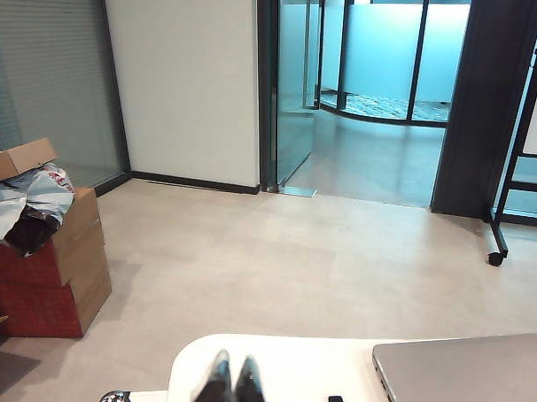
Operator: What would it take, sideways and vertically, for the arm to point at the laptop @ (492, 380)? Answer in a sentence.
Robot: The in-plane displacement between the gripper axis and the laptop @ (492, 380) amounts to 0.210 m to the right and 0.239 m down.
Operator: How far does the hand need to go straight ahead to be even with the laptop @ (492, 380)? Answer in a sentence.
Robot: In the gripper's forward direction, the gap from the tips to the laptop @ (492, 380) measures 0.192 m.
